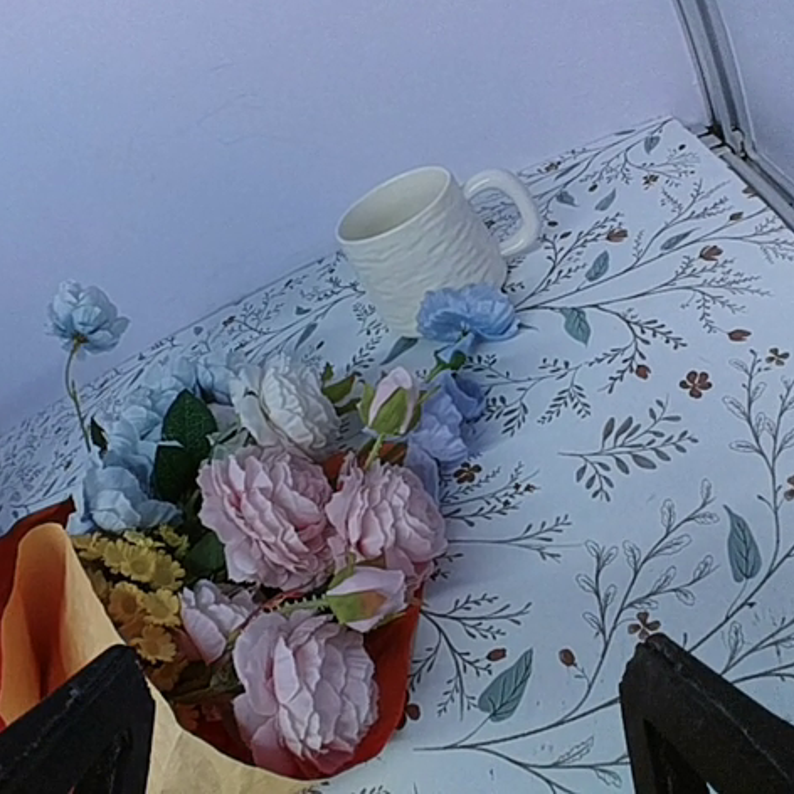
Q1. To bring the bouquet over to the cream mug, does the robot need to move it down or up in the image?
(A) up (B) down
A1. (A) up

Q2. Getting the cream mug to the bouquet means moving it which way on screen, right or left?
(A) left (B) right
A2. (A) left

